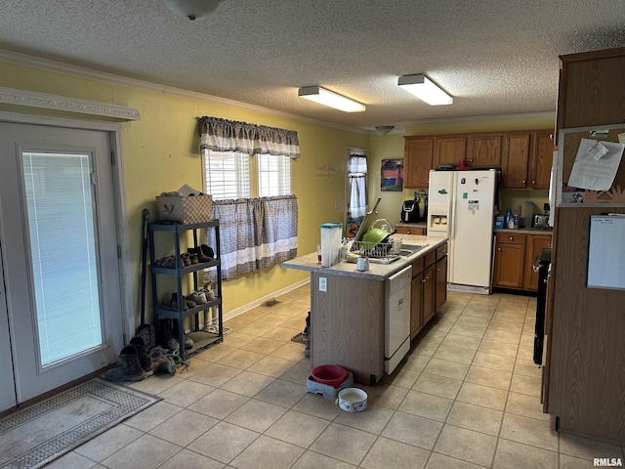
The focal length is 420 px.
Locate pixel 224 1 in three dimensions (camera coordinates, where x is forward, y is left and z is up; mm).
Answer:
(1961, 412, 1085)

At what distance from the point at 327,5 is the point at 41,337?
2880 mm

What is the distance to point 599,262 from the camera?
7.67 feet

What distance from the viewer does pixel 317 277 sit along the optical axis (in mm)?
3248

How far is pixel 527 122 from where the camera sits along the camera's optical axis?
564cm

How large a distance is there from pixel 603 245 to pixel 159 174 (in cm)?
338

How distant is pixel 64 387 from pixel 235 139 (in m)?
2.73

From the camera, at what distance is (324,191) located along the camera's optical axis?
642 cm

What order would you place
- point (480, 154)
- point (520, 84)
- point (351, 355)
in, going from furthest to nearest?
point (480, 154) → point (520, 84) → point (351, 355)

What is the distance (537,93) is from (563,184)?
2.32 metres

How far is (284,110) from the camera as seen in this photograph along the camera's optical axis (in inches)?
203

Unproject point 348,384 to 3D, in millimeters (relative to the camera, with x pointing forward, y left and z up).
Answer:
(3068, -260, -1093)

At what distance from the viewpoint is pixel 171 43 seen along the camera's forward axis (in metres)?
2.57

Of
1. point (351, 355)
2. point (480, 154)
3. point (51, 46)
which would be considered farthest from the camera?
point (480, 154)

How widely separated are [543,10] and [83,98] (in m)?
3.05

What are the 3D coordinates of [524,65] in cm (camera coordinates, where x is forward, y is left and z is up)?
(318, -160, 127)

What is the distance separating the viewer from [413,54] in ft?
9.34

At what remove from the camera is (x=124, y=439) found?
2.53 meters

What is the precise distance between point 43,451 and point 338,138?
5434 millimetres

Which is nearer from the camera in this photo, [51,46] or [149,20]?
[149,20]

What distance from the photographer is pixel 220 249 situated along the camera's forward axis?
4.26 metres

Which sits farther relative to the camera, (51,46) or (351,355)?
(351,355)

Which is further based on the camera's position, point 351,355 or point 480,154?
point 480,154
